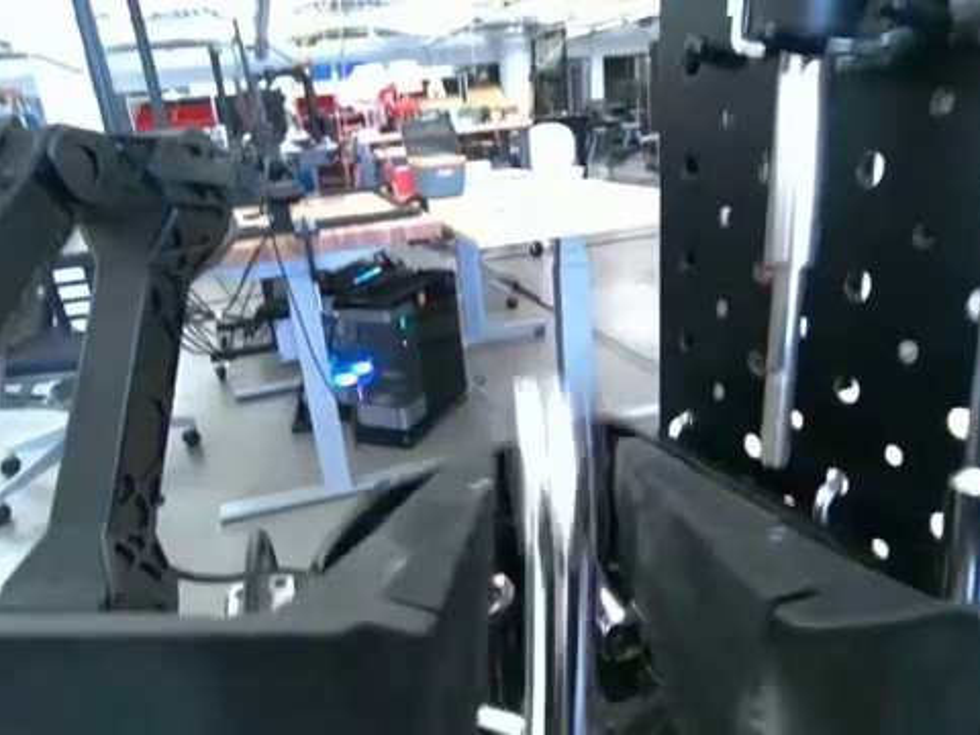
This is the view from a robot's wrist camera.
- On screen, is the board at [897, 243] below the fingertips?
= no
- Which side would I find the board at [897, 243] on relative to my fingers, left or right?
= right
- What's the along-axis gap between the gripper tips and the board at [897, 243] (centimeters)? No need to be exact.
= 4
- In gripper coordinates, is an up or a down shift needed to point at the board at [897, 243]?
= up
